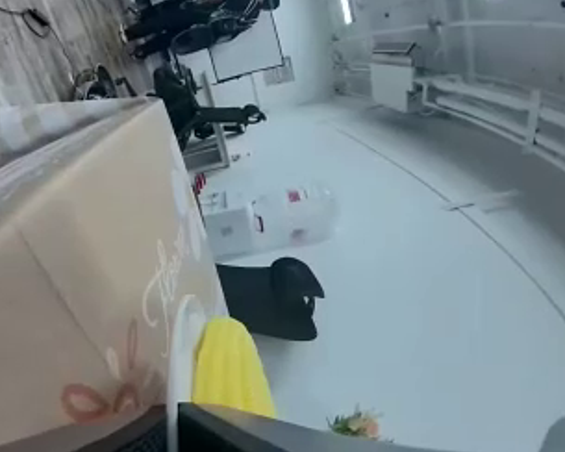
Q: Guess how far the spot at pixel x=412, y=410 is from the lens. Reply in plain English.
A: Close to 0.79m.
Q: Can you tell me which is farther away, the spot at pixel x=219, y=221 or the spot at pixel x=371, y=54? Reply in plain English.
A: The spot at pixel x=371, y=54 is deeper.
Q: depth from camera for the spot at pixel x=265, y=25
Reply in plain English.
A: About 2.91m from the camera.
Q: What's the distance to the spot at pixel x=197, y=12 from the camera position? Reply in plain English.
A: It's roughly 2.43m from the lens.
